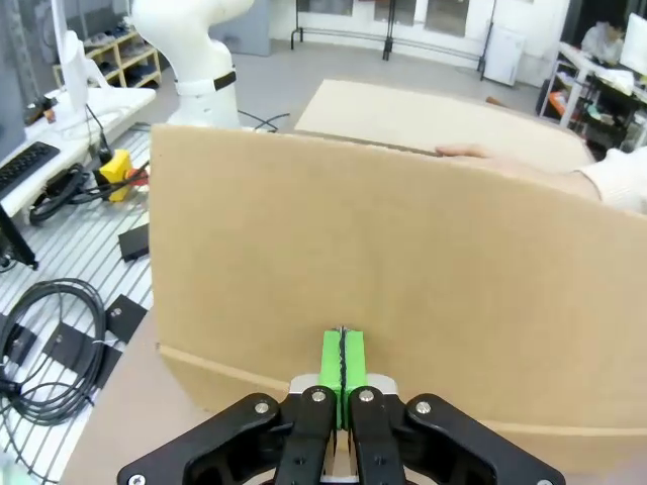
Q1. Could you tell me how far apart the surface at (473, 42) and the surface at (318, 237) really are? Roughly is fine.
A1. Around 14 feet

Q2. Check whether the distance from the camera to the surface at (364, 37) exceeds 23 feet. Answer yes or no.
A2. No

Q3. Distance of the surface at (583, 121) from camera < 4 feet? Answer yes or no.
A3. No

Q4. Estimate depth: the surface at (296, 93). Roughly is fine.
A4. Around 9 feet

